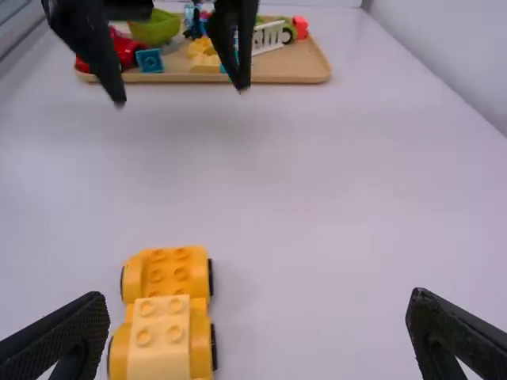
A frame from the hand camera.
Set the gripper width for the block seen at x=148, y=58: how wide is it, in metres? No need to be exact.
Approximately 0.03m
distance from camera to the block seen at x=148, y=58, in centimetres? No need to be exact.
Approximately 44cm
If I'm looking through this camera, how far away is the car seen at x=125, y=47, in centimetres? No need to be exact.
Approximately 44cm
